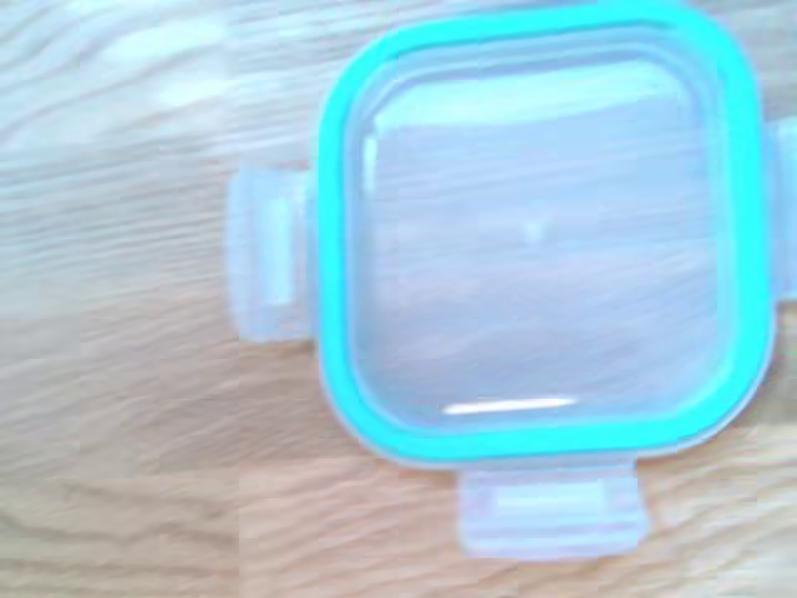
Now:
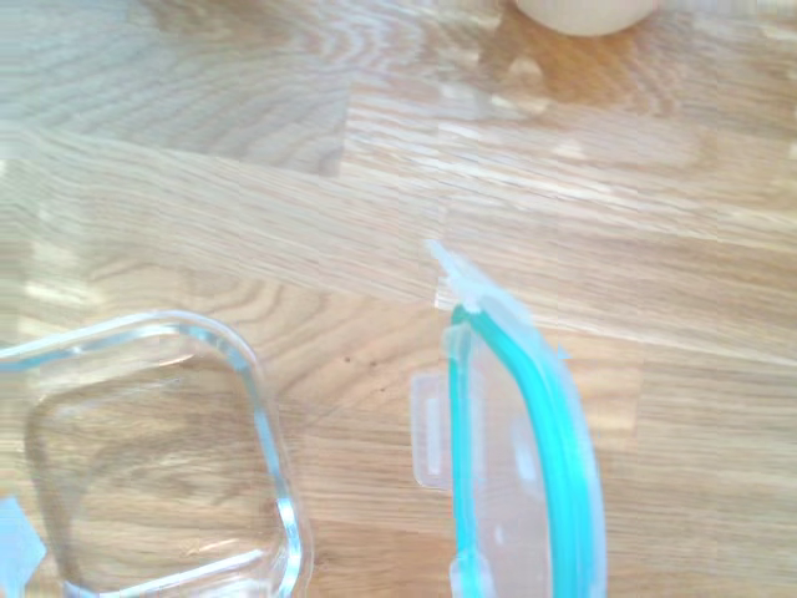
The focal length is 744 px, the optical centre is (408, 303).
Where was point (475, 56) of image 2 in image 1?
out of view
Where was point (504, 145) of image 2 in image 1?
out of view
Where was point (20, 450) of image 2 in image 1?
out of view
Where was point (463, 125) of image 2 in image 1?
out of view
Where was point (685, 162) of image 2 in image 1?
out of view
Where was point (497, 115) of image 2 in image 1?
out of view
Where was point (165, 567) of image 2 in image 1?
out of view
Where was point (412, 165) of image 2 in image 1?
out of view
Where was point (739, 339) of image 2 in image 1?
out of view
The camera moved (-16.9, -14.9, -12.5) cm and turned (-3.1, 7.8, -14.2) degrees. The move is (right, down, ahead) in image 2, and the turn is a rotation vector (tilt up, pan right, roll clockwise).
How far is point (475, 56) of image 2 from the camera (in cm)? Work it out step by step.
Same point in image 1: out of view, so can't triangulate
Depth by eye ≈ 33.9 cm
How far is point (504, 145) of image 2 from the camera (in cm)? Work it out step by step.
Same point in image 1: out of view, so can't triangulate
Depth by eye ≈ 34.0 cm
